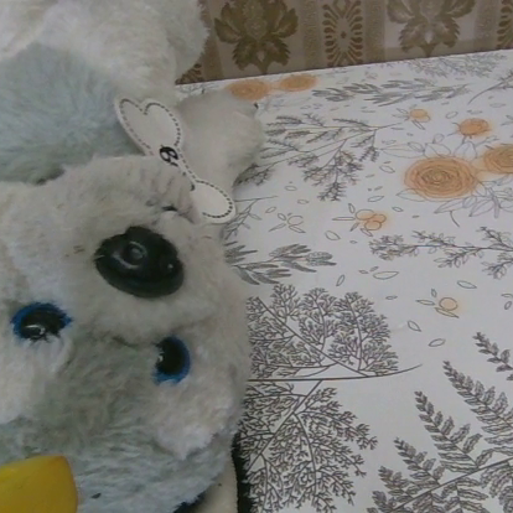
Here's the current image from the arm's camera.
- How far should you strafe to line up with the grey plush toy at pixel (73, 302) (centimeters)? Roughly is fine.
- 6 cm to the left
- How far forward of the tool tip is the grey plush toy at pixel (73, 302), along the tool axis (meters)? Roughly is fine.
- 0.03 m
